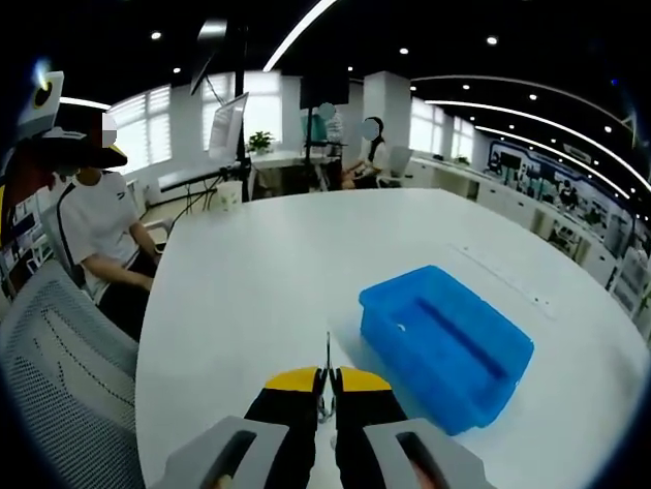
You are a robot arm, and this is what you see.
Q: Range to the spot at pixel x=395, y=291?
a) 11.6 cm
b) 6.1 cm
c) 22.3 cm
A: c) 22.3 cm
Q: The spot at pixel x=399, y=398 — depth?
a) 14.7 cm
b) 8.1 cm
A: a) 14.7 cm
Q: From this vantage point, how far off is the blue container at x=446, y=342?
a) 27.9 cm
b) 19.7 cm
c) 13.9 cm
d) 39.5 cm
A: b) 19.7 cm
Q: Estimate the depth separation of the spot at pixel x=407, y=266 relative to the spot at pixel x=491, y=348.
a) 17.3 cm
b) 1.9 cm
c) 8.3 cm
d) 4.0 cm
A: a) 17.3 cm
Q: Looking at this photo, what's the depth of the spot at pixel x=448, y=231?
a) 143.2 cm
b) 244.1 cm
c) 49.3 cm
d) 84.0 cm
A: c) 49.3 cm
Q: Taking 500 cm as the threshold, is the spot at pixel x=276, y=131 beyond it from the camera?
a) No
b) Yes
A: a) No
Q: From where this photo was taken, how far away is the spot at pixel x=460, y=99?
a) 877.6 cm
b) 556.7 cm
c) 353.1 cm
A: c) 353.1 cm
